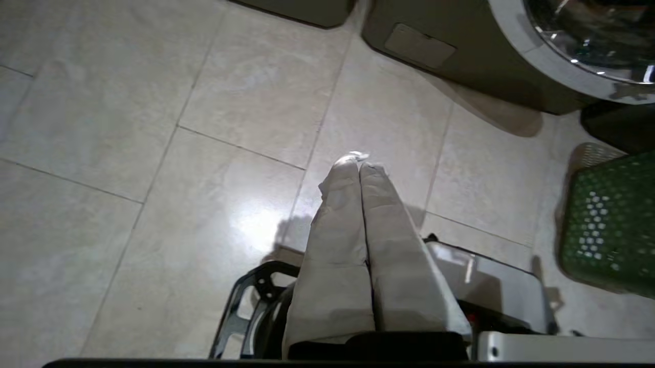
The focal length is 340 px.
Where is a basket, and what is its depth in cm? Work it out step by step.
Location: (609, 224)
Opposite edges: (605, 161), (605, 289)
Size in pixels = 289 − 161 = 128 px
True size ≈ 32.0 cm
Depth = focal length × true size / size in pixels = 340 × 32.0 / 128 = 85.0 cm
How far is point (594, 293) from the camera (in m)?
0.937
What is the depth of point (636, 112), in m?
0.865
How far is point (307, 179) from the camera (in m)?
0.860
